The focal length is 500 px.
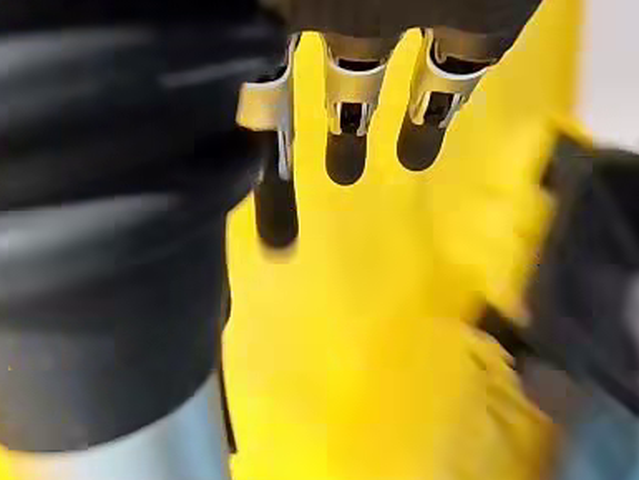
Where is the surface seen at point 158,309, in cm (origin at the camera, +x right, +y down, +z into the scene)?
(-1.8, 0.8, 5.6)

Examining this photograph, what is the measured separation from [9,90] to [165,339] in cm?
3.1

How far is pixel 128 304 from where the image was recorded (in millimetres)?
53

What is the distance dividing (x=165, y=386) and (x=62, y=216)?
0.024 m

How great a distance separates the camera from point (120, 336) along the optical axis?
0.178 ft

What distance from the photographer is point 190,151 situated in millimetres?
53

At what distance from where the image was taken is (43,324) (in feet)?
0.166

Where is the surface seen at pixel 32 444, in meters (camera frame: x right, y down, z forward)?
(-0.032, 0.023, 0.057)

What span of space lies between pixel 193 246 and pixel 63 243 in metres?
0.013

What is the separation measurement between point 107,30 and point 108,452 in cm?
4.6

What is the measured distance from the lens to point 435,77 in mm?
126

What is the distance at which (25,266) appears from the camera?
0.047 metres

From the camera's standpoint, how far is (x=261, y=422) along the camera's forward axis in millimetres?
243

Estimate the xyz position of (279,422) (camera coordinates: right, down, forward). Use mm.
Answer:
(-20, 88, 249)

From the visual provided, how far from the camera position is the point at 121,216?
5.0 cm

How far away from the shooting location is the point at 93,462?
0.193 feet
